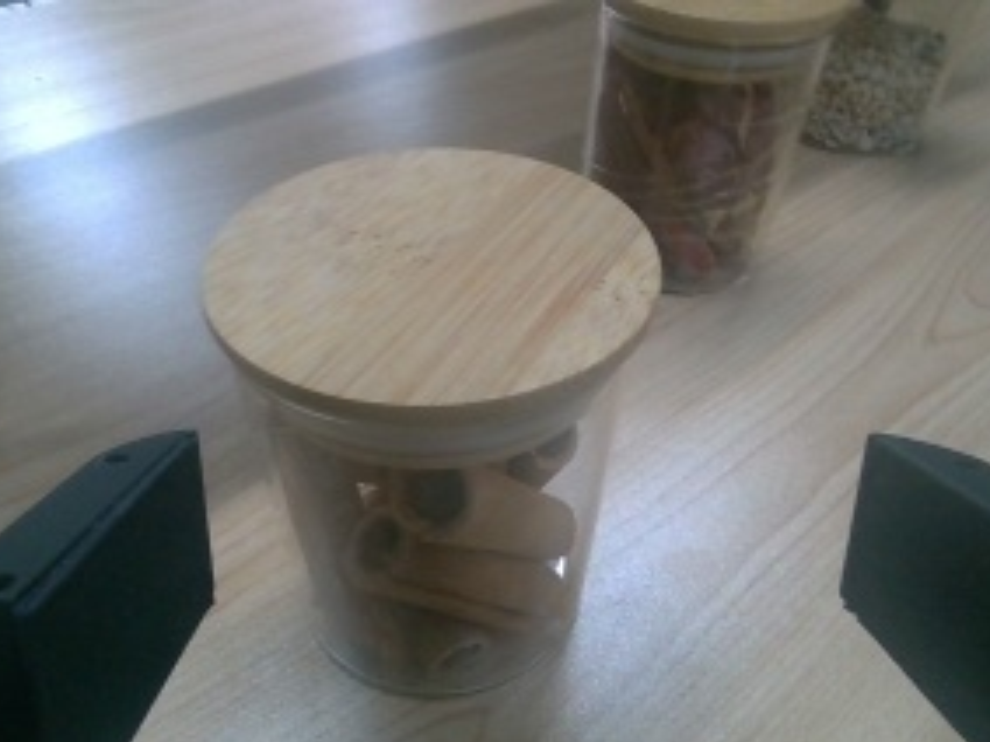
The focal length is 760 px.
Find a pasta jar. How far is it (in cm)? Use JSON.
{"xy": [432, 278], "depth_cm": 10.9}
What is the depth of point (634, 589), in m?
0.170
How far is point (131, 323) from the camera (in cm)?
23.7
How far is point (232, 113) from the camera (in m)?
0.344
